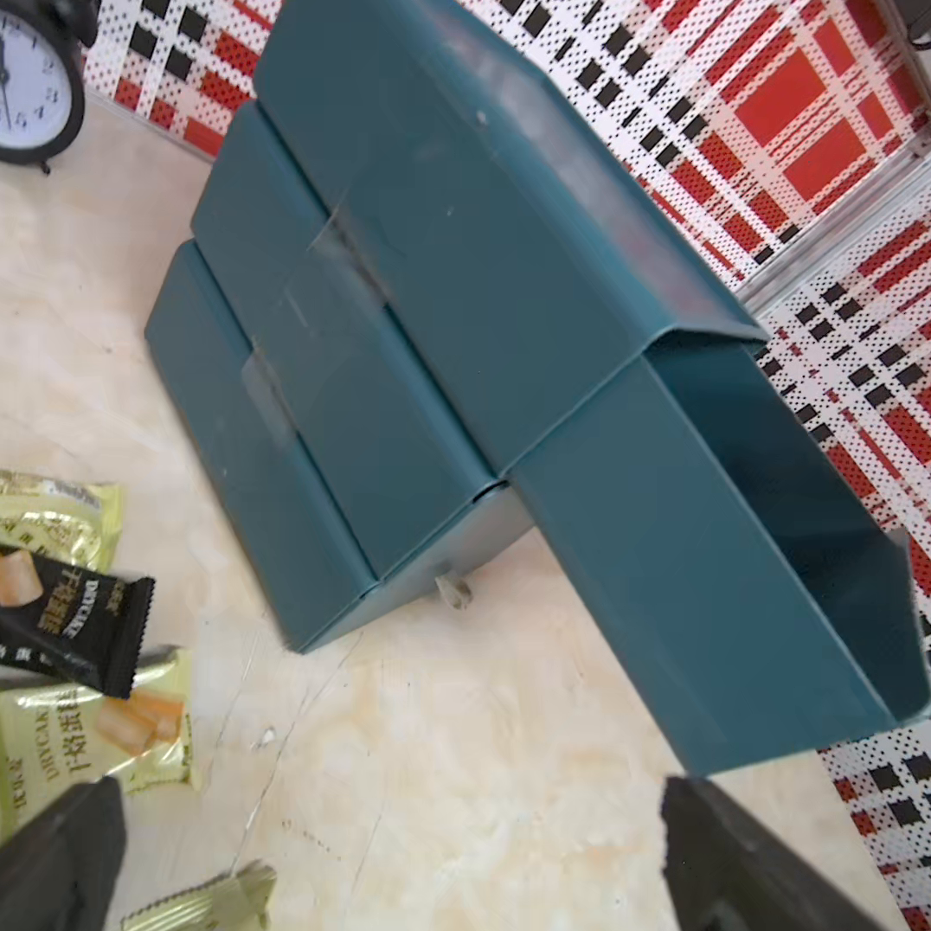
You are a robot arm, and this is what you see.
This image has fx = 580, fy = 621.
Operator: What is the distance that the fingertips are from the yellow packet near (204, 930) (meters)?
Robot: around 0.161 meters
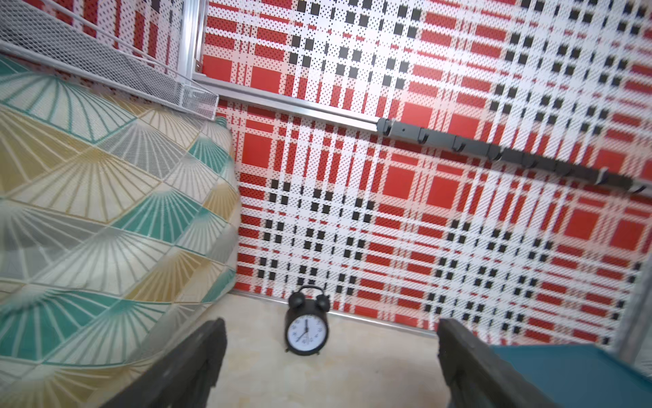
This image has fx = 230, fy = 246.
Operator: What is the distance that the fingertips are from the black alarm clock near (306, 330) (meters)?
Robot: around 0.392 meters
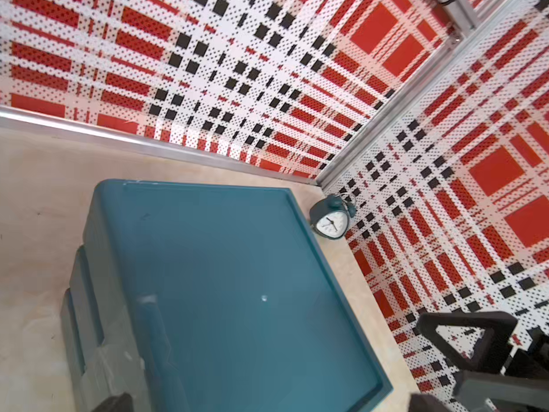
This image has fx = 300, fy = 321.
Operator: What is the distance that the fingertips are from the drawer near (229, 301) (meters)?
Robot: around 0.114 meters
